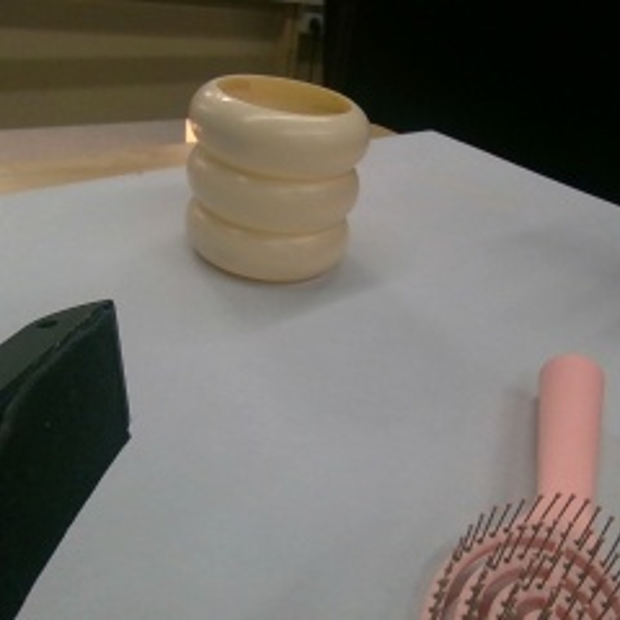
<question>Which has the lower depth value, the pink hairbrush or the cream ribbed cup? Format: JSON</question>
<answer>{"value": "pink hairbrush"}</answer>
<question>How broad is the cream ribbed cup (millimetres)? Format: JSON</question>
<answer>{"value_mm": 95}</answer>
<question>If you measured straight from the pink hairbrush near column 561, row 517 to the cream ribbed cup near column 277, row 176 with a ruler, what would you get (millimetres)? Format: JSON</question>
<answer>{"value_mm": 208}</answer>
